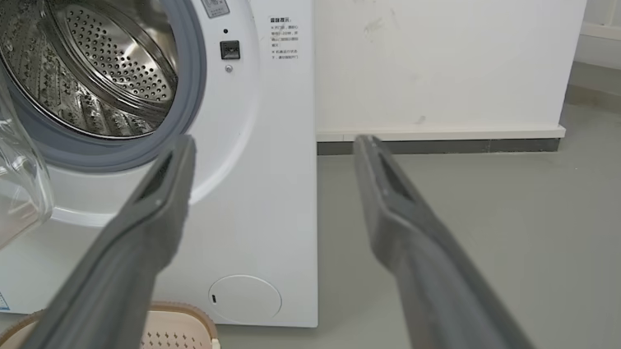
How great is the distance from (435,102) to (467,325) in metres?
1.107

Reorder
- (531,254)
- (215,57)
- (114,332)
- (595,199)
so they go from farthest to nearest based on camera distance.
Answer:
(595,199)
(531,254)
(215,57)
(114,332)

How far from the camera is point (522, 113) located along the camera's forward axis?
113.0 centimetres

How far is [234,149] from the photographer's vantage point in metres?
0.519

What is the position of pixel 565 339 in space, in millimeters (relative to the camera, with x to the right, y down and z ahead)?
(402, 261, 713)

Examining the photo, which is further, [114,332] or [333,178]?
[333,178]

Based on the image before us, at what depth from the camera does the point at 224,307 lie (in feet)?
2.188

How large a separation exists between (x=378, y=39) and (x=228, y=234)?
0.671 m

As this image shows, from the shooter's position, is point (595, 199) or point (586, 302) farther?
point (595, 199)

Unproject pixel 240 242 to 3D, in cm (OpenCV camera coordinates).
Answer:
(-10.2, 9.7, 59.2)

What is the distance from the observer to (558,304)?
0.771 meters

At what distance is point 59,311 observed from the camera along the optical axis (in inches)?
2.57

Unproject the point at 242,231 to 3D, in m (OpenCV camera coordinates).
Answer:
(-0.098, 0.081, 0.581)

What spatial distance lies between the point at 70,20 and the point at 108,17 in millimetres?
86

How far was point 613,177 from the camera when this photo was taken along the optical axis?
3.565 feet

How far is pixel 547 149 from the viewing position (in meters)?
1.191

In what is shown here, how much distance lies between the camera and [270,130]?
0.490m

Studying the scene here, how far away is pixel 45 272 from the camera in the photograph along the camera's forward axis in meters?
0.634

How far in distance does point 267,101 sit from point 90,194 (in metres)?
0.307

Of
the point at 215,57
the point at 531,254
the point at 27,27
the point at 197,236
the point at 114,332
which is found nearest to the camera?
the point at 114,332

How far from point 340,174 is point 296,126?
0.643m

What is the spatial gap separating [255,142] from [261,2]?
0.553ft

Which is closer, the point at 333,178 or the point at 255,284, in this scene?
the point at 255,284
